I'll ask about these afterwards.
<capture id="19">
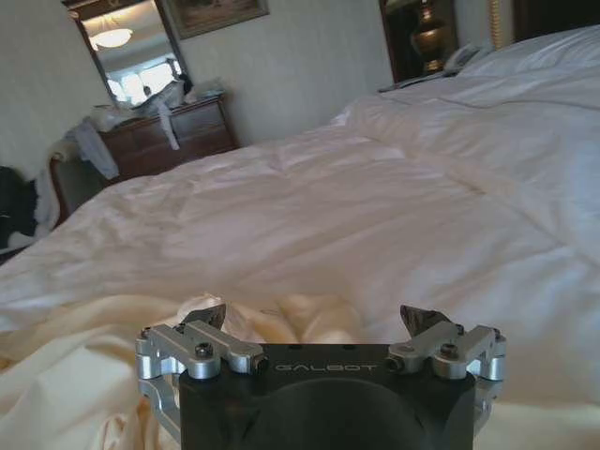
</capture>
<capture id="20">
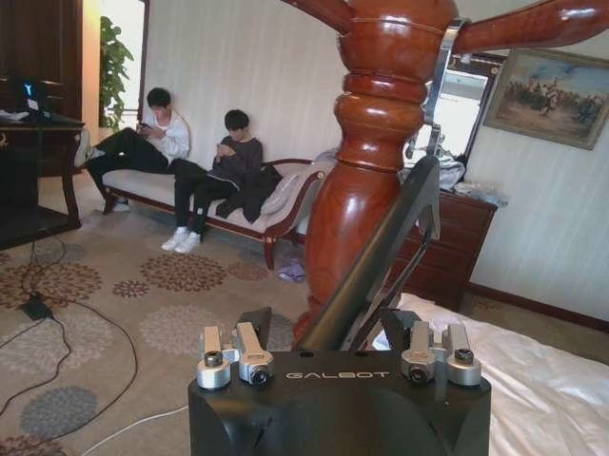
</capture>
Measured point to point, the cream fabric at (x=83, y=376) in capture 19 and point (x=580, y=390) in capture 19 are 38.8 cm apart.
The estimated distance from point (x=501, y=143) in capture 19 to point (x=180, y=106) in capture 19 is 282.4 cm.
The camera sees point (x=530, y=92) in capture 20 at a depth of 283.5 cm.
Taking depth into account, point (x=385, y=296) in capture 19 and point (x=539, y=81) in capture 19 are 63.8 cm apart.
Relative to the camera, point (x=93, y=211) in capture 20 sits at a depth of 331.6 cm.
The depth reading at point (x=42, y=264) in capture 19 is 80.9 cm.
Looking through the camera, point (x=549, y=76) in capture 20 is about 277.7 cm away.
